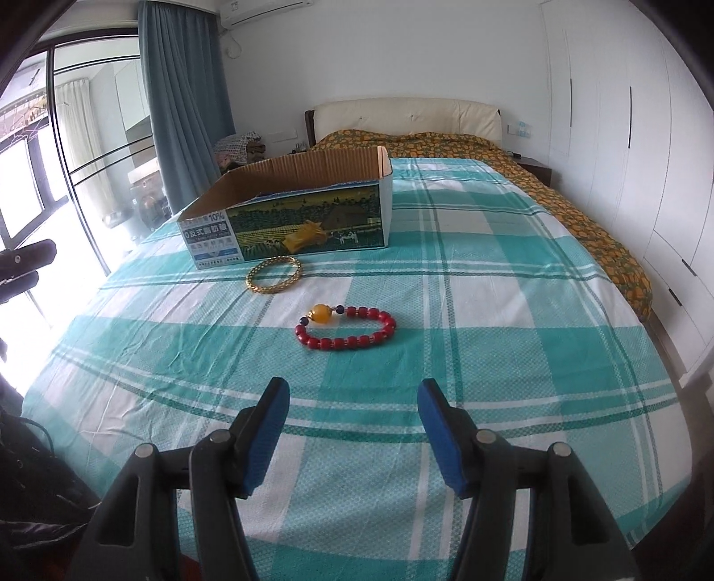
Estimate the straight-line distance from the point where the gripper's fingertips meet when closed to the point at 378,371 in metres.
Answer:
0.072

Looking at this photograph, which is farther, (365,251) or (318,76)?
(318,76)

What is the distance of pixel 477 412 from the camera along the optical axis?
16.0 cm

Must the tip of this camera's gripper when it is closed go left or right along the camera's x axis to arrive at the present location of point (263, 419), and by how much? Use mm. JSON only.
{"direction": "left", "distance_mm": 32}

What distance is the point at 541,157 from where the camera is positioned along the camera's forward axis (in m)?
1.992

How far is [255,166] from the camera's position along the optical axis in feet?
1.419

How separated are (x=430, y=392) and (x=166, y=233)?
66.7cm

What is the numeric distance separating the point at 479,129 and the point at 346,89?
4.052 feet

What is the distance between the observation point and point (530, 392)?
0.161 m

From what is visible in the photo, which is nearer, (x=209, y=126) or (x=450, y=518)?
(x=450, y=518)

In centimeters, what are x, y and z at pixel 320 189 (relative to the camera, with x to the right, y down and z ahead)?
(-3.4, -13.0, 27.7)

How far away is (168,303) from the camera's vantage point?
304mm

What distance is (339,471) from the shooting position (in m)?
0.145

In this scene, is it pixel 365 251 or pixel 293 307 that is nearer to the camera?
pixel 293 307

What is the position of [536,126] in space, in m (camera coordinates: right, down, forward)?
(1.823, -1.802, 1.784)

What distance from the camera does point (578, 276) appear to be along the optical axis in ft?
0.791

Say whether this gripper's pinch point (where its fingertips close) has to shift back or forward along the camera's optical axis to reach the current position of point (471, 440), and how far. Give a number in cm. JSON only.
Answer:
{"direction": "back", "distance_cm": 5.7}

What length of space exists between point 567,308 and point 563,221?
109.7cm

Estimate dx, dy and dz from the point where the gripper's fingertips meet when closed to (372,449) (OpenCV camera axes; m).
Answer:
(0.012, 0.050, 0.025)

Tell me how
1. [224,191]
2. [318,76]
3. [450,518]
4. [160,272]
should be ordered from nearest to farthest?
1. [450,518]
2. [160,272]
3. [224,191]
4. [318,76]

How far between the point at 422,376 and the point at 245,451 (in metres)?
0.144

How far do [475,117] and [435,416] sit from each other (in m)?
2.618

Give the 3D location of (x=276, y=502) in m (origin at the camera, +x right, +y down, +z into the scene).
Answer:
(-0.046, 0.116, 0.131)

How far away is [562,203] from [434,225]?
132.4 cm

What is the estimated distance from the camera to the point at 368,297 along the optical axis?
262 millimetres

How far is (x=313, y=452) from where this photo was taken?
15.6cm

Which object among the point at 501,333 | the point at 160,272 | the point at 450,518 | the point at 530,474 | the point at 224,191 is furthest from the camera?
the point at 224,191
